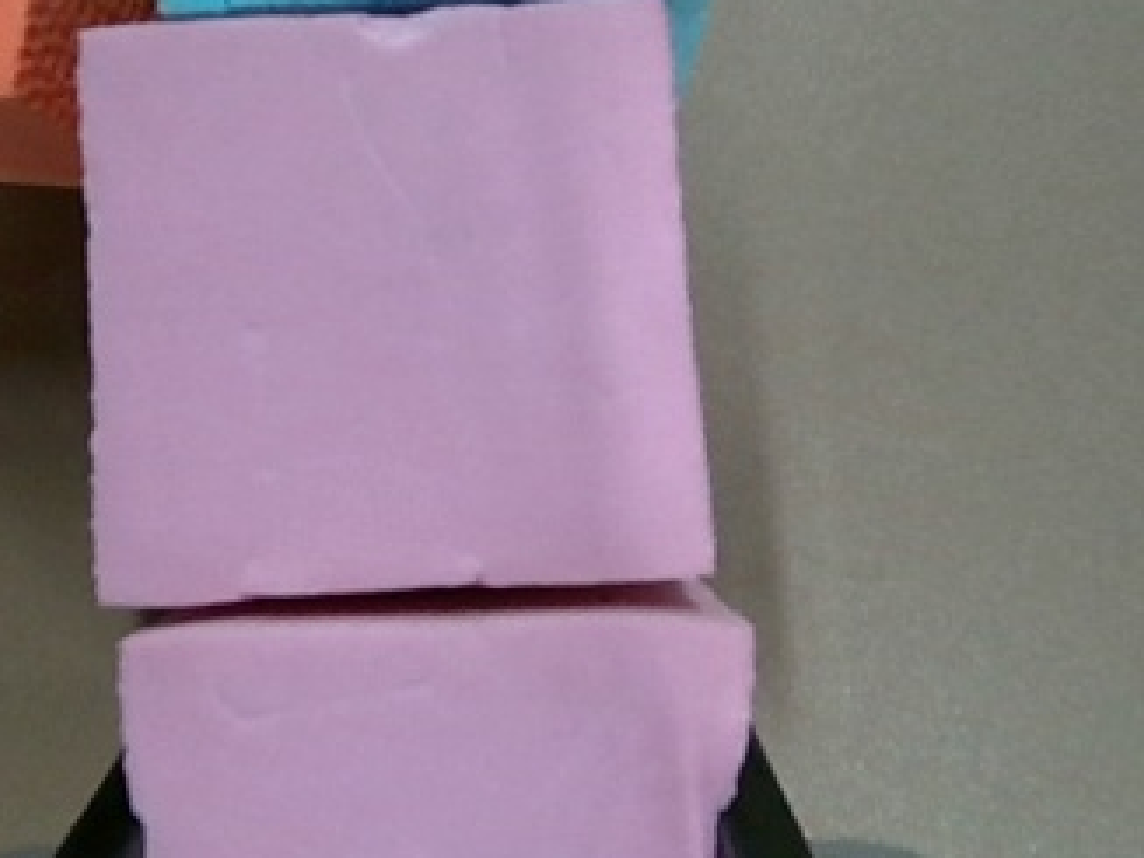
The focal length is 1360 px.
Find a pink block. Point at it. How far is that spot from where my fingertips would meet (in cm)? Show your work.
Where the fingertips would meet: pixel (450, 764), depth ≈ 16.4 cm
Pink block: pixel (386, 257), depth ≈ 13.6 cm
Ahead = object depth − fingertip depth = 13.6 − 16.4 = -2.8 cm
Right of the fingertips ≈ -0.4 cm
Down from the fingertips ≈ -6.1 cm
Distance = √(ahead² + right² + down²) = √((-2.8)² + (-0.4)² + (-6.1)²) = 6.7 cm
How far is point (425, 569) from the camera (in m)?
0.13
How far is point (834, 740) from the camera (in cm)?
18.8
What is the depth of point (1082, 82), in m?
0.20
